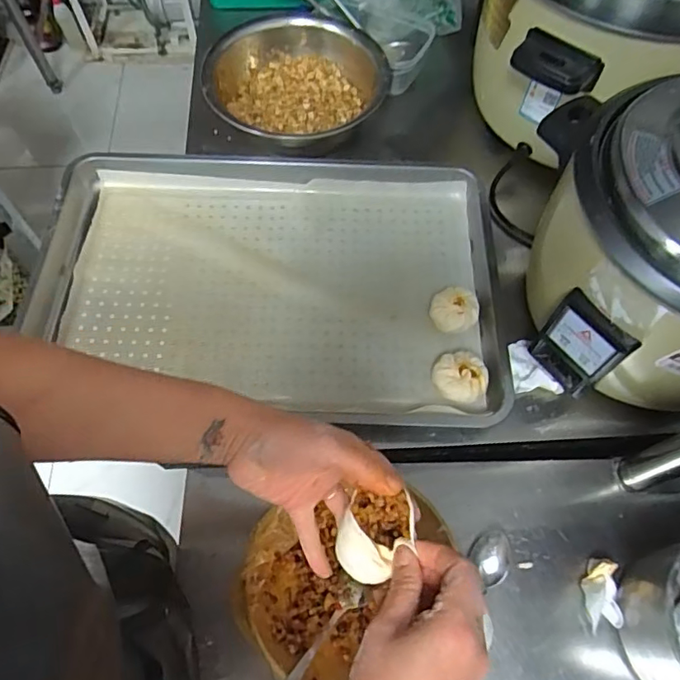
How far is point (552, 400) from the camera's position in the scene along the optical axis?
2.148 feet

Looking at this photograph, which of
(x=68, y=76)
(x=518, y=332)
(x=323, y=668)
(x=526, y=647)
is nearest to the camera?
(x=323, y=668)

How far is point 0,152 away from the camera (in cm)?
191.8

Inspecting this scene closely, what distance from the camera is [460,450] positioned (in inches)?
24.74

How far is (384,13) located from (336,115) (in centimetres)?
24.9

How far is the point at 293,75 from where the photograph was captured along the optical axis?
85.6 centimetres

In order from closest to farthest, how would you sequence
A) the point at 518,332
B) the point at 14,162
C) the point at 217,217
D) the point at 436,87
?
1. the point at 518,332
2. the point at 217,217
3. the point at 436,87
4. the point at 14,162

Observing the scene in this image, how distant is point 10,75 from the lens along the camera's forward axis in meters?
2.04

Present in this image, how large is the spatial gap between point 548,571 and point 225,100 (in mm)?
772

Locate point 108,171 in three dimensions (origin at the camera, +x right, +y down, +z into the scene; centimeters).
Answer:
(-33.6, -24.5, 76.8)

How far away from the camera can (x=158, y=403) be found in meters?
0.36

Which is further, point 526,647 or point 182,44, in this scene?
point 182,44

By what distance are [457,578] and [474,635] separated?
0.03 meters

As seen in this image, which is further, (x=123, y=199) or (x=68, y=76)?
(x=68, y=76)

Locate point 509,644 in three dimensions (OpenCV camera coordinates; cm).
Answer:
(17.0, 30.5, 52.9)

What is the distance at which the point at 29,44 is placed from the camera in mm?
2062

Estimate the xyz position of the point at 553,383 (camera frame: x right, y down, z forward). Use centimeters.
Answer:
(25.9, 5.3, 64.1)

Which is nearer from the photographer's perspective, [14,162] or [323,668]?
[323,668]

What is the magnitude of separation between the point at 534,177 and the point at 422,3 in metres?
0.37

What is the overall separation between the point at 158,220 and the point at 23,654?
2.145 ft

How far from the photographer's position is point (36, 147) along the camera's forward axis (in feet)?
6.62

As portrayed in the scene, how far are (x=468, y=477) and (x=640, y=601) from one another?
0.28 metres

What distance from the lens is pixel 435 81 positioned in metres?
0.98
